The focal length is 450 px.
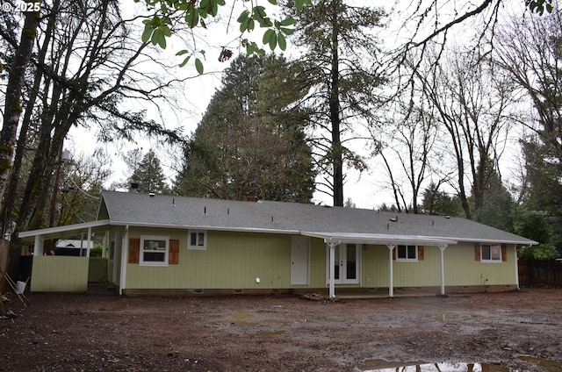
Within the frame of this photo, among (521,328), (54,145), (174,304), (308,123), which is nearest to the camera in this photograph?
(521,328)

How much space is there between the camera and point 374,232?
17500mm

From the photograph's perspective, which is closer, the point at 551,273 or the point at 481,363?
the point at 481,363

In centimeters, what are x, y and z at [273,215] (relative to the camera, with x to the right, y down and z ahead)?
(-28, 112, 1698)

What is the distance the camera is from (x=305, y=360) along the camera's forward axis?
6133mm

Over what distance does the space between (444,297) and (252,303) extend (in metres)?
7.25

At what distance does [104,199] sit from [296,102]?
1189cm

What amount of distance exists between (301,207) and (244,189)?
285 inches

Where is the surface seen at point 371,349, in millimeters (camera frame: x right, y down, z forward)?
(1395, 2538, 6930)

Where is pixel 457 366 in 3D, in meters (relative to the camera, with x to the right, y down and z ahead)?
(2.39, 2.45, 6.06)

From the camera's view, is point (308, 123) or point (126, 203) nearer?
point (126, 203)

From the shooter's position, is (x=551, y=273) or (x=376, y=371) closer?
(x=376, y=371)

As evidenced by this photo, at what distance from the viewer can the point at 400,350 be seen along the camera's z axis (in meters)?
6.89

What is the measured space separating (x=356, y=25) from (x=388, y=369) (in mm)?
6720

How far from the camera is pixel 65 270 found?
13.5 m

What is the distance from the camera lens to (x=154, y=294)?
13.8 metres

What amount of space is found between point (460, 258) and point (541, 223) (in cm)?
637

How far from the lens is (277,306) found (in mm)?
12367

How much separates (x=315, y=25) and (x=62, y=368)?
5.13 meters

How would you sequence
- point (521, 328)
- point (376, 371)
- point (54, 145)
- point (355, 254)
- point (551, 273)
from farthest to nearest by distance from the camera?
point (551, 273), point (355, 254), point (54, 145), point (521, 328), point (376, 371)

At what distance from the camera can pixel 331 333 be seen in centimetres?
827

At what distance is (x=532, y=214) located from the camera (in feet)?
71.3

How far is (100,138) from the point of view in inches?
409
